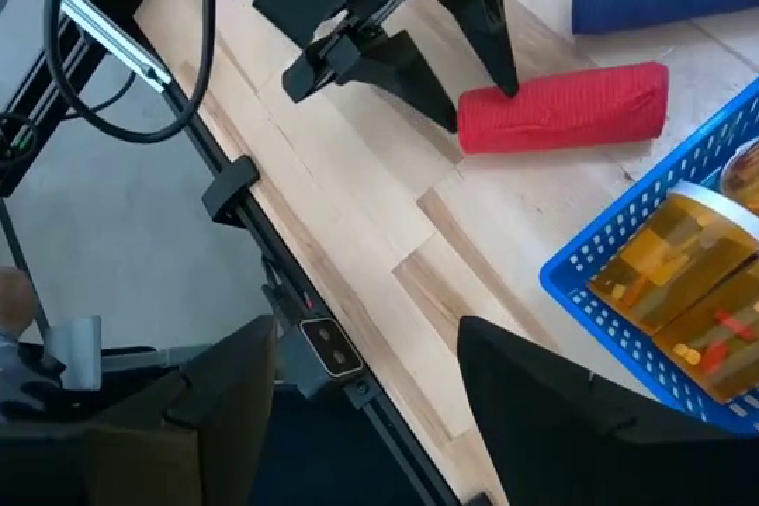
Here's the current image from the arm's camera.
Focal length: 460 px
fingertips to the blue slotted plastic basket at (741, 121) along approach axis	12.2 centimetres.
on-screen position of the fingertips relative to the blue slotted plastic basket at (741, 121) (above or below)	Below.
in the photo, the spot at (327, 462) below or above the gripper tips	Below.
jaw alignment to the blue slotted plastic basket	Right 18.1 centimetres, up 4.1 centimetres.
